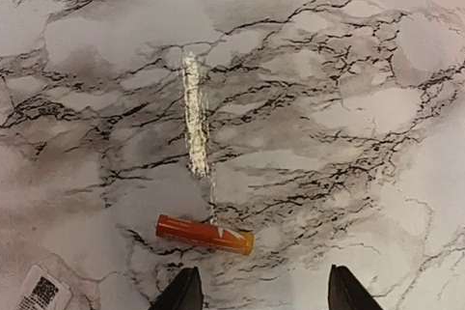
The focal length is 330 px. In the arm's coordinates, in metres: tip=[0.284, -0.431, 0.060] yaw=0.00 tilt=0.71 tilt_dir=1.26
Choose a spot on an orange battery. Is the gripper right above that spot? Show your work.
Orange battery: pixel (205, 235)
Where the gripper would land: (237, 256)
Offset right in the image ≈ -0.015 m
Offset up in the image ≈ 0.011 m
Image right, in the arm's axes = (cos(yaw), sin(yaw)) = (cos(0.00), sin(0.00)) = (1.000, 0.000)
Image up, in the arm's axes = (-sin(yaw), cos(yaw)) = (0.000, 1.000)
Move = offset right · image right + offset up · image up = -0.015 · (1.000, 0.000) + 0.011 · (0.000, 1.000) = (-0.015, 0.011) m
New position = tip + move = (0.284, -0.431) + (-0.015, 0.011) = (0.269, -0.420) m
Distance to move = √((-0.015)² + 0.011²) = 0.019 m
Lined up (within 0.02 m)? 0.019 < 0.02, so yes
